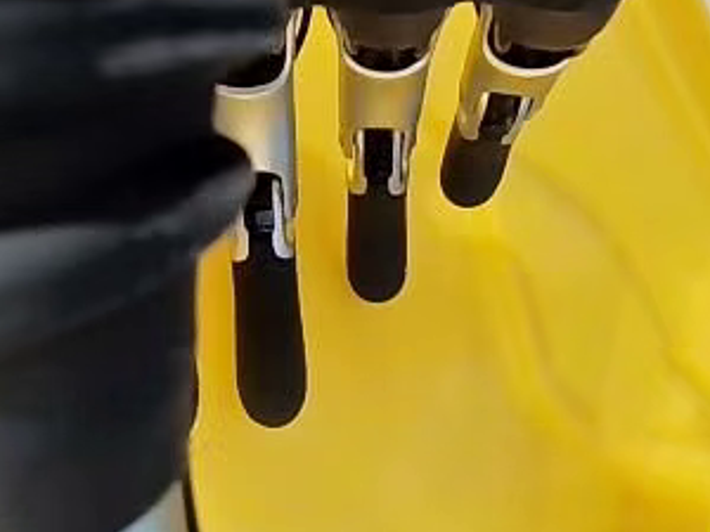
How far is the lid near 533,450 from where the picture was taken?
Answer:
219 mm
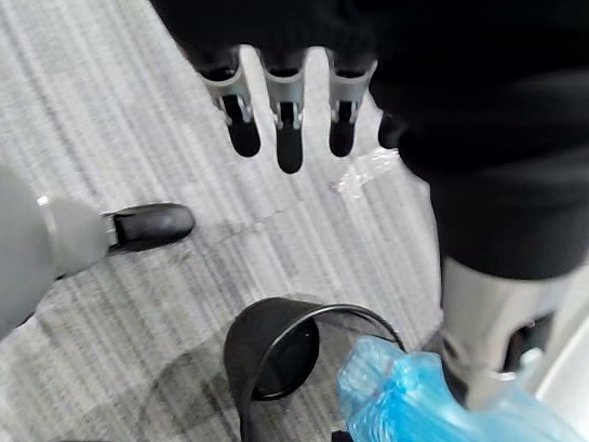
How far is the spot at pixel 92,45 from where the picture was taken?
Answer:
530 mm
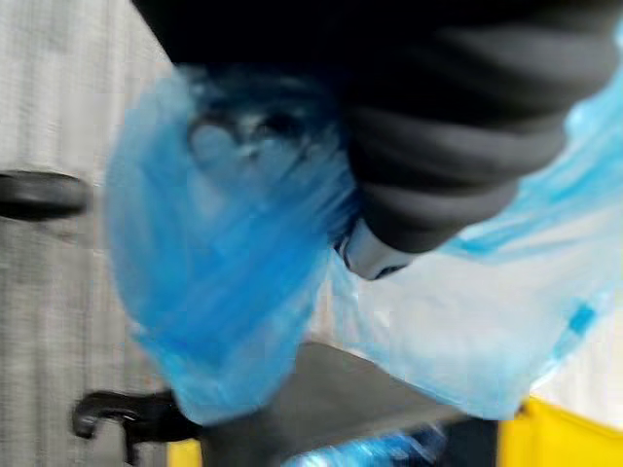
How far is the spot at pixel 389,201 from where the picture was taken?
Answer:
67 mm
